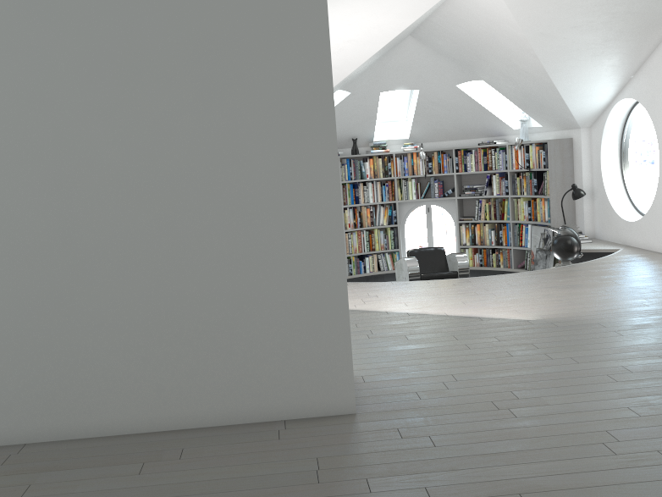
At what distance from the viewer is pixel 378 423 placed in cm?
366

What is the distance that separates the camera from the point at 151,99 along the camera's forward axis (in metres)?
3.58

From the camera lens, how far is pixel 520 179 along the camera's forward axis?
11.1 meters

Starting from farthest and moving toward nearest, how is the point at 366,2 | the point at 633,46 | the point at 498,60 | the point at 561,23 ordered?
the point at 498,60 → the point at 633,46 → the point at 561,23 → the point at 366,2

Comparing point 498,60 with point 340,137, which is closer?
point 498,60

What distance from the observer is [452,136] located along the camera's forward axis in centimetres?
1194

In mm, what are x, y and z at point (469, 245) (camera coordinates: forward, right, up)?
(11803, 2163, 40)

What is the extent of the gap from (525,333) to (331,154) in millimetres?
2320

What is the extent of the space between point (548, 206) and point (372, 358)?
6.46 m

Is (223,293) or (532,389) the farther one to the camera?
(532,389)

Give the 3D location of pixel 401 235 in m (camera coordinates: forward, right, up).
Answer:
(12.52, 1.17, 0.21)

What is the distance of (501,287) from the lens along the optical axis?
23.1 feet

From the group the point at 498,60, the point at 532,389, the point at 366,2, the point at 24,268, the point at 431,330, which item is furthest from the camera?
the point at 498,60

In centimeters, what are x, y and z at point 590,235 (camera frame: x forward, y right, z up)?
(1018, 348, 17)

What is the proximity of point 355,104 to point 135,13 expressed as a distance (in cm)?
759

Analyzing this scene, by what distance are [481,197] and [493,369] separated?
7.42 m

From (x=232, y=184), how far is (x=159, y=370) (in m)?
1.00

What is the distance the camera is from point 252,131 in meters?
3.64

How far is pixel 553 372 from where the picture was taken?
4292 millimetres

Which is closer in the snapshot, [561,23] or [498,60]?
[561,23]

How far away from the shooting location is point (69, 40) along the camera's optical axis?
352 cm

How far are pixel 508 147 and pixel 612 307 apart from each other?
564 cm

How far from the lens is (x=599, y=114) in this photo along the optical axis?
9.66m
